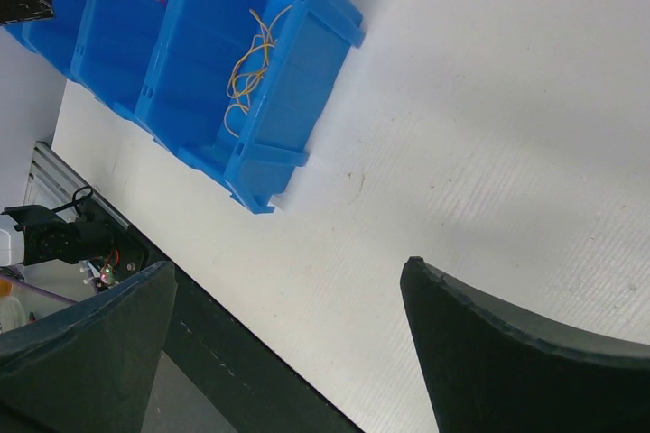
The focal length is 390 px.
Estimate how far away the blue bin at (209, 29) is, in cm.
40.1
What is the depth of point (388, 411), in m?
0.398
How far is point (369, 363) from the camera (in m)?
0.407
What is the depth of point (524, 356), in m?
0.071
